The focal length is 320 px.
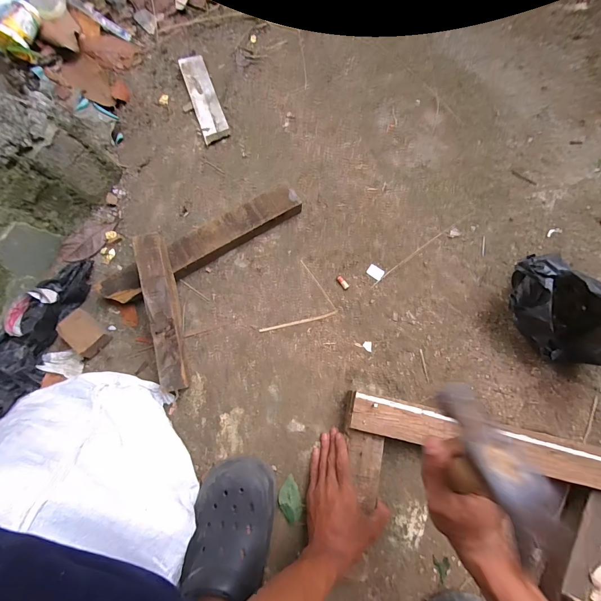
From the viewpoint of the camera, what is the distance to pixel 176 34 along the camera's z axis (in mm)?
753

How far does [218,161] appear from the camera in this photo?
67.7 centimetres

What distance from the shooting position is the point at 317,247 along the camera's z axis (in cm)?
62.6

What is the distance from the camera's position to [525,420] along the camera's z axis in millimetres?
550

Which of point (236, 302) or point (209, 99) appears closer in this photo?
point (236, 302)

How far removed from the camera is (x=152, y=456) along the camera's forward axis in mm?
476

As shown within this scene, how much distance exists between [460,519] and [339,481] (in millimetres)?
203

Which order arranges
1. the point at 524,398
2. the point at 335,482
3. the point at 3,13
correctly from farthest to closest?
the point at 3,13, the point at 524,398, the point at 335,482

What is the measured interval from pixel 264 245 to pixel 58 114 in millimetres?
398

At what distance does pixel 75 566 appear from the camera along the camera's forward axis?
19.8 centimetres

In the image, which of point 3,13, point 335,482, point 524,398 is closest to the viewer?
point 335,482

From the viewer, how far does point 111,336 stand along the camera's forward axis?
57.9 centimetres

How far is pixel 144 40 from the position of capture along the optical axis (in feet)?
2.442

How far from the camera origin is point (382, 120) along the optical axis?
27.55 inches

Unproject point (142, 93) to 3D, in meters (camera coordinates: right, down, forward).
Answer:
(-0.356, -0.466, 0.718)

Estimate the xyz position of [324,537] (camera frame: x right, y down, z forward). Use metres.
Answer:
(0.033, 0.315, 0.425)

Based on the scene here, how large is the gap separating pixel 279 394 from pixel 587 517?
49.6 cm

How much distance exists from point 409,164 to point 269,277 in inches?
15.06

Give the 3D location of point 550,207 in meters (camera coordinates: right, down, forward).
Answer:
(0.497, -0.184, 0.636)

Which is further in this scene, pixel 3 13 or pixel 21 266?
pixel 3 13

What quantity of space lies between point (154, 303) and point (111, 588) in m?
0.365

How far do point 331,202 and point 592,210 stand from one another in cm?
51.4

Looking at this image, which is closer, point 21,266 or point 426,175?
point 21,266
